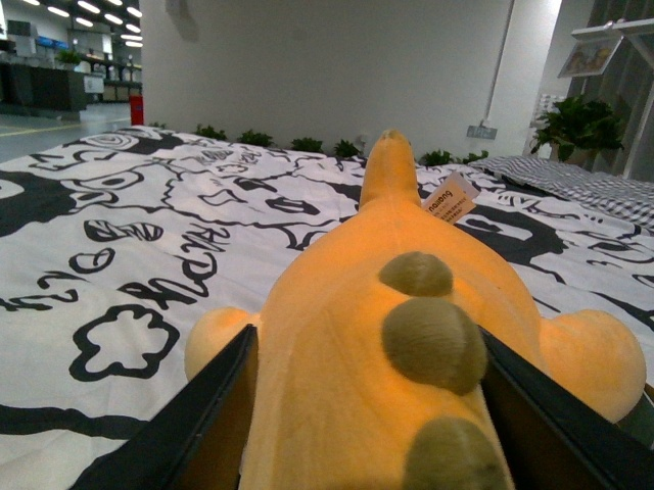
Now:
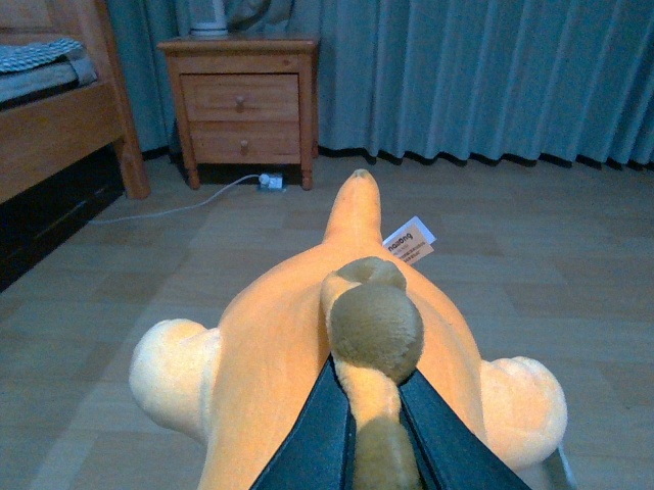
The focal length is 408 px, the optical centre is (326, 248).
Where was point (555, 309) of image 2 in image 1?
out of view
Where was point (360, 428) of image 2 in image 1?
moved
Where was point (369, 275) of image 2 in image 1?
moved
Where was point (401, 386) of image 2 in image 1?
on the gripper
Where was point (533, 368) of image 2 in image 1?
moved
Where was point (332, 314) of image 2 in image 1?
moved
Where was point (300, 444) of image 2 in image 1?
on the gripper
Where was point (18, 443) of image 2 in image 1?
out of view
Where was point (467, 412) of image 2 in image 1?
moved
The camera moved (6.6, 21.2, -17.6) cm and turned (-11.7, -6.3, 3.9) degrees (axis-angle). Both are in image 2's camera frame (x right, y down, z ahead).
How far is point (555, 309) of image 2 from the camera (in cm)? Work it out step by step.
Match in image 1: out of view, so can't triangulate
Estimated depth: about 93.2 cm
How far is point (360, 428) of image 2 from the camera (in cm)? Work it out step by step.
Match in image 1: it moved, so can't triangulate
Estimated depth: about 7.0 cm
